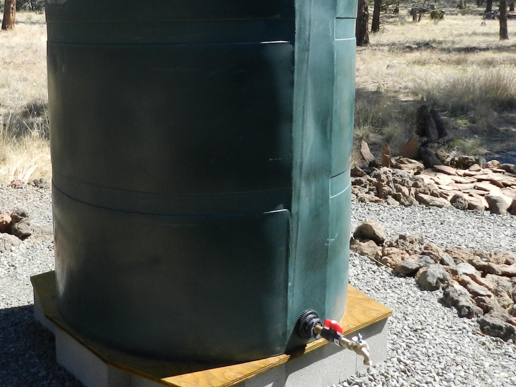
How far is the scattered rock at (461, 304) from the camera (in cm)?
313.8
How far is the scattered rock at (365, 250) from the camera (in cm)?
383.2
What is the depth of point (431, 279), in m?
3.48
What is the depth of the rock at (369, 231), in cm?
417.4
